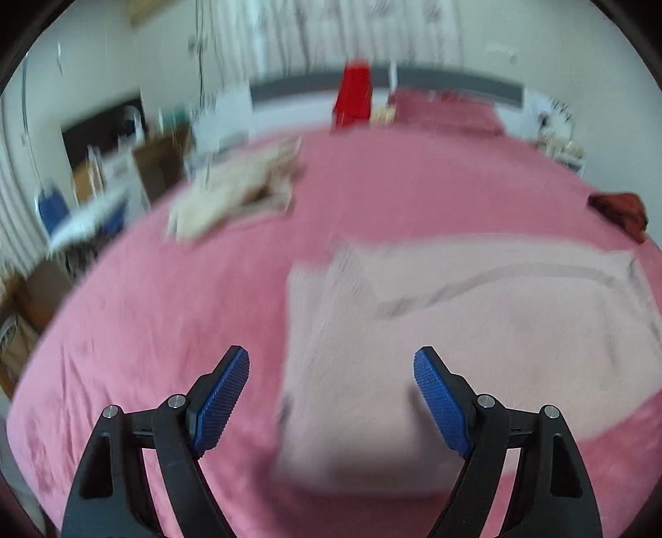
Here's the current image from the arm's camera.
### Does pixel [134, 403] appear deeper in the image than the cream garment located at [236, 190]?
No.

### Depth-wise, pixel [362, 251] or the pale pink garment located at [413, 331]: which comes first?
The pale pink garment located at [413, 331].

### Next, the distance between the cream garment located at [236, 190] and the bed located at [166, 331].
~27.6 cm.

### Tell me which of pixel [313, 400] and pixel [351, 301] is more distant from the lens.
Pixel [351, 301].

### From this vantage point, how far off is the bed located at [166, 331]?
~24.7 cm.

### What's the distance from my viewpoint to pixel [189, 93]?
~135.2 cm.

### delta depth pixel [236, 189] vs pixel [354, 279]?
~13.5 cm.

